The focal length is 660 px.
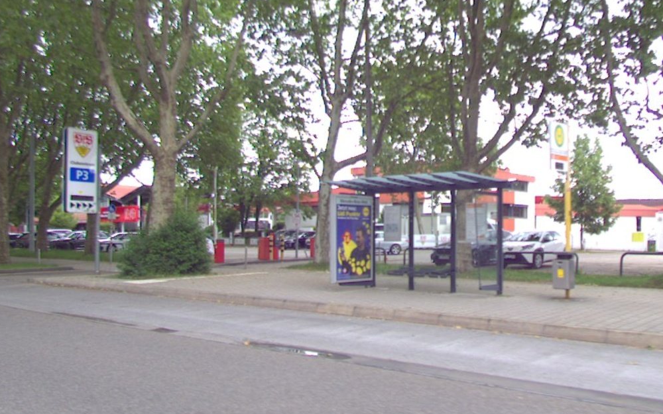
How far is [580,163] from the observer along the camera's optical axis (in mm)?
39864

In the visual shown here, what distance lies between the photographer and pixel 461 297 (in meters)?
13.5

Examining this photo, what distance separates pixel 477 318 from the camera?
1063 cm

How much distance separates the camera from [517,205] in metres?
66.8

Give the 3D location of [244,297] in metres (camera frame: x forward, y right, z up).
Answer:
(14.91, -1.89, -1.95)

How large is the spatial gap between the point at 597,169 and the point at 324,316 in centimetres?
3186

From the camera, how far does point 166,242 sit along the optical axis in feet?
70.5

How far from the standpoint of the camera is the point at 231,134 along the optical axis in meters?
37.1

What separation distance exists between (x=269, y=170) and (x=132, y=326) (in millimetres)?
53670

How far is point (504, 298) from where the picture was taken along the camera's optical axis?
13.0m

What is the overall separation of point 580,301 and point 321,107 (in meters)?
20.3

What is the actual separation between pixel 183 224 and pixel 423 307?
1164 cm

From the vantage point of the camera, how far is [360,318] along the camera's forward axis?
12105mm

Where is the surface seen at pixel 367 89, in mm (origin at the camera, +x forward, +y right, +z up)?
(29675, 1656, 5091)

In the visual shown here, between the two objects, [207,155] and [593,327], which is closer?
[593,327]

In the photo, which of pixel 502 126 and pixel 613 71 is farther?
pixel 502 126

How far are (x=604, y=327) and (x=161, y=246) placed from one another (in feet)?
49.9

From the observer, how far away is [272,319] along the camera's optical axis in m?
12.2

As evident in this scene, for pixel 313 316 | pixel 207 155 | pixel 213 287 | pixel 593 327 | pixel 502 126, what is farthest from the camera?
pixel 207 155

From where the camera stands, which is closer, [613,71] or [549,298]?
[549,298]

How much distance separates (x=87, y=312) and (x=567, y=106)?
63.7ft

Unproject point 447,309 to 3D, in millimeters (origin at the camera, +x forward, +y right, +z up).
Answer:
(11568, 2049, -1779)

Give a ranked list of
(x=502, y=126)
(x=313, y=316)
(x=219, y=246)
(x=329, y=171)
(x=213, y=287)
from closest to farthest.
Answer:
(x=313, y=316) → (x=213, y=287) → (x=502, y=126) → (x=329, y=171) → (x=219, y=246)
